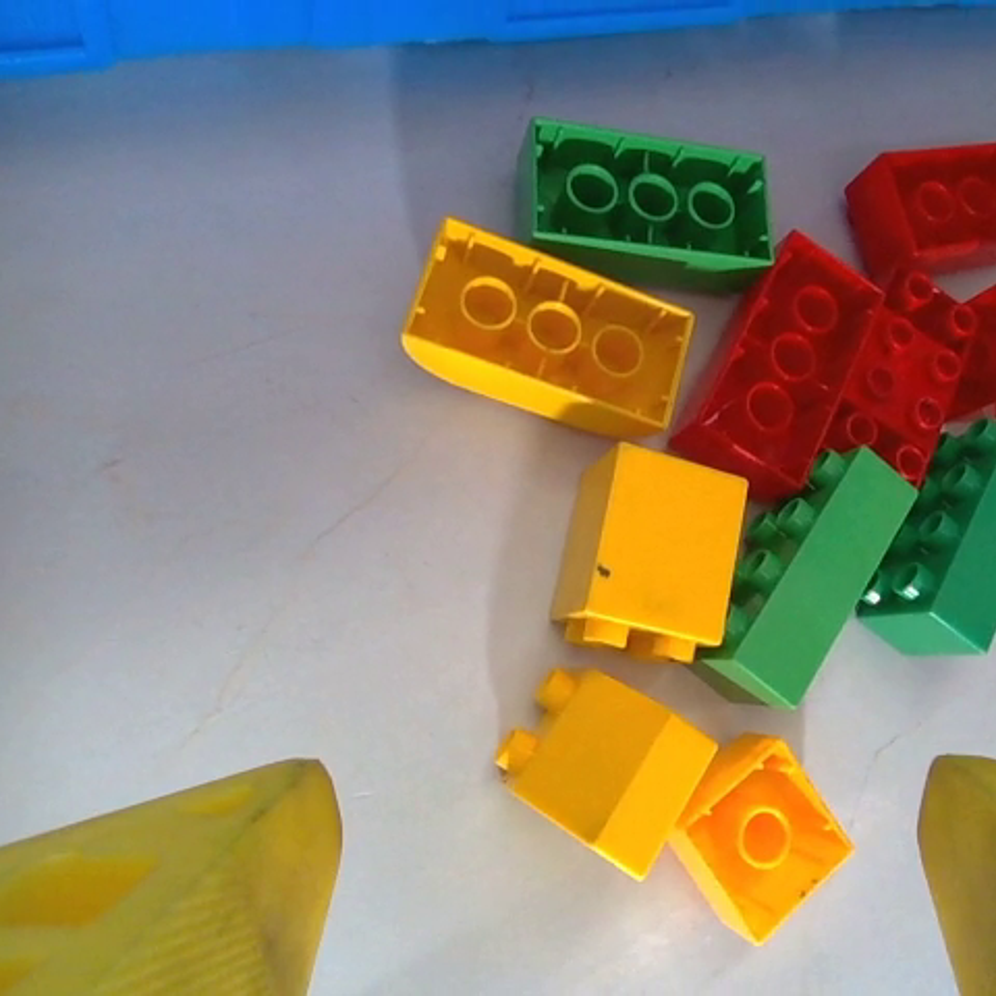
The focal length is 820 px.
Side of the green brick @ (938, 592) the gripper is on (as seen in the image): left
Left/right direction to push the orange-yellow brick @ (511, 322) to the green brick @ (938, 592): right.
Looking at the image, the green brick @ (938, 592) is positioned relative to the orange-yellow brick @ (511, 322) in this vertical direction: down.
